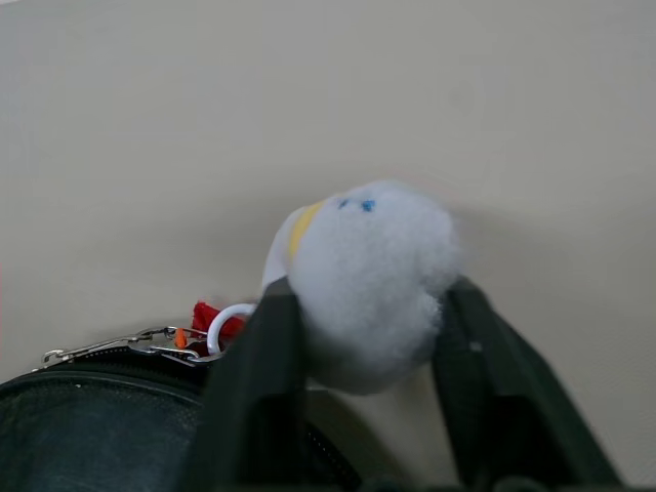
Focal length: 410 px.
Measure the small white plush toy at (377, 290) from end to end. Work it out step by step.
Actual size ≈ 3.8 cm
Opposite edges: (328, 199), (417, 365)
Size in the image = sqrt((417 - 328)^2 + (365 - 199)^2) = 188 px
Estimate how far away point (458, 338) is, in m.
0.07
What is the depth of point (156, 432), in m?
0.11
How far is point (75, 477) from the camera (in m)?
0.11
